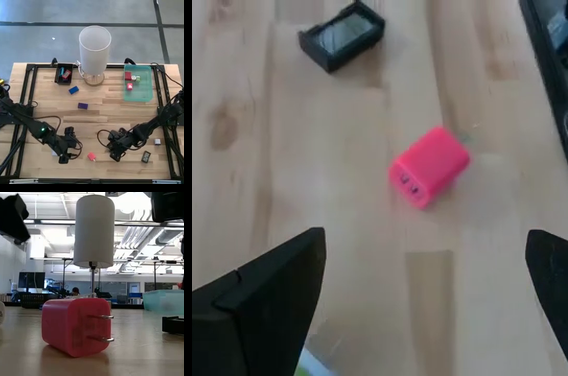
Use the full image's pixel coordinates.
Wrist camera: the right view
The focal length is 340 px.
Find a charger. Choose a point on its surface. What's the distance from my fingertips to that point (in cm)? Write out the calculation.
Where the fingertips would meet: pixel (426, 249), depth ~ 11.0 cm
Charger: pixel (429, 168), depth ~ 20.3 cm
Forward = object depth - fingertip depth = 20.3 - 11.0 = 9.3 cm
Right of the fingertips ~ 1.1 cm
Down from the fingertips ~ -3.2 cm
Straight-line distance = sqrt(forward**2 + right**2 + down**2) = sqrt(9.3**2 + 1.1**2 + (-3.2)**2) = 9.9 cm
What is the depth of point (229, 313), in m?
0.058
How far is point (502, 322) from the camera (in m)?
0.206
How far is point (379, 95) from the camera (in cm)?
25.7
